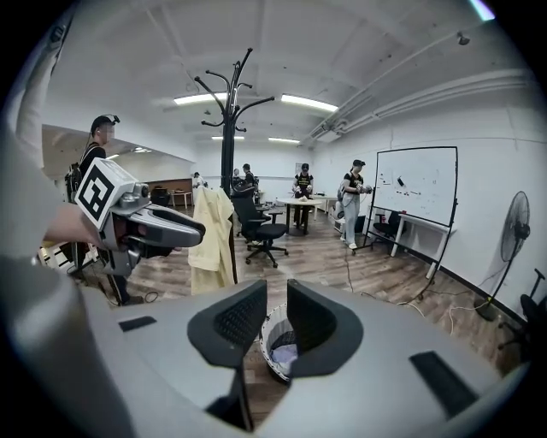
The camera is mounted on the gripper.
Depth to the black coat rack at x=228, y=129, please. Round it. 0.5 m
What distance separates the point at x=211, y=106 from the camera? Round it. 2.9 m
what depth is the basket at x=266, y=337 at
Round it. 0.6 m
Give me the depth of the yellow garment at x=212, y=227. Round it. 0.5 m
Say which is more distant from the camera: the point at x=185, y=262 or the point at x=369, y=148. The point at x=369, y=148
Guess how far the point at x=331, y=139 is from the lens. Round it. 4.1 m
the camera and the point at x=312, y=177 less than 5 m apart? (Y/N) Y
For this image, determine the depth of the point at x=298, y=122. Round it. 4.1 m
